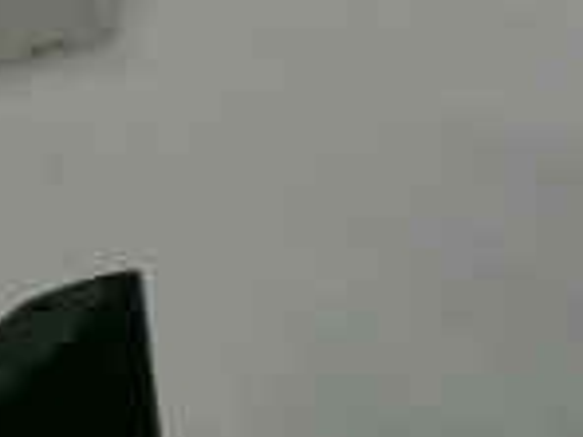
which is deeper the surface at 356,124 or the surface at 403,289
the surface at 356,124
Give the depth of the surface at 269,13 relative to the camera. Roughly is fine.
209 millimeters
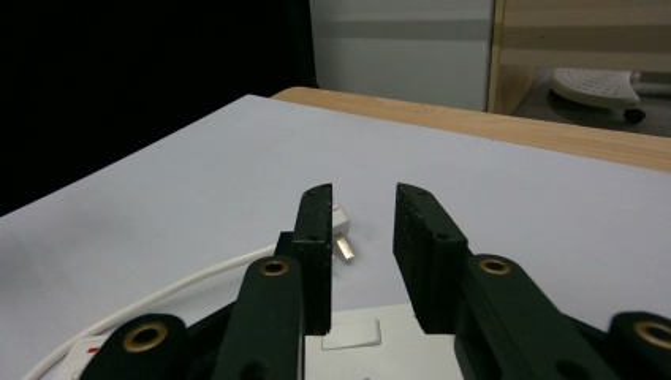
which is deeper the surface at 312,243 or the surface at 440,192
the surface at 440,192
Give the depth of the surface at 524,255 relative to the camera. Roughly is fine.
223 millimeters
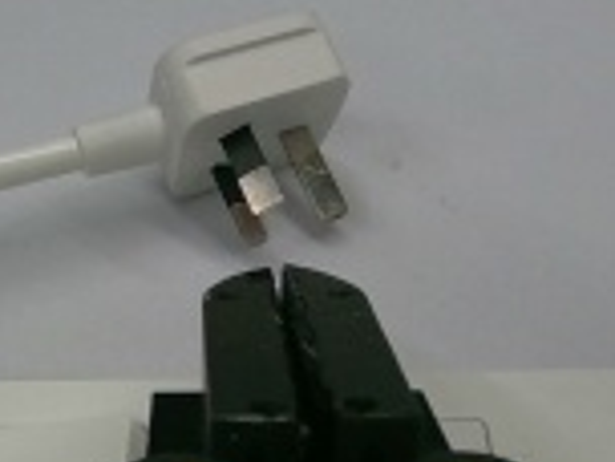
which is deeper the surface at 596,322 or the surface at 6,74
the surface at 6,74
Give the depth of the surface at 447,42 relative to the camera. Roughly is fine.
233 millimeters
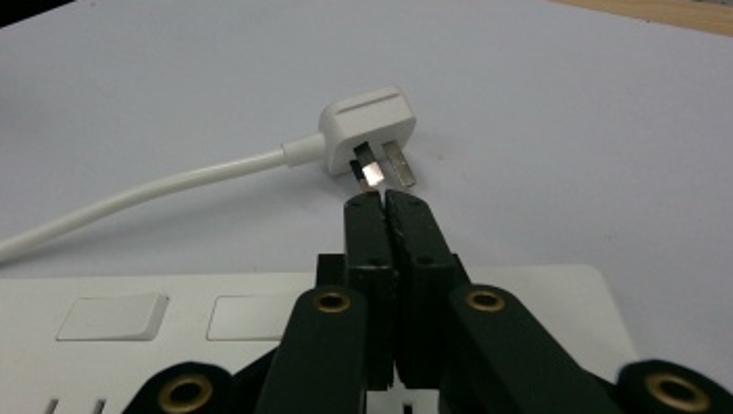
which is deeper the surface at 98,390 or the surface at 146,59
the surface at 146,59
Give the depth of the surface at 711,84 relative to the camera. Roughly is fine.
225 millimeters
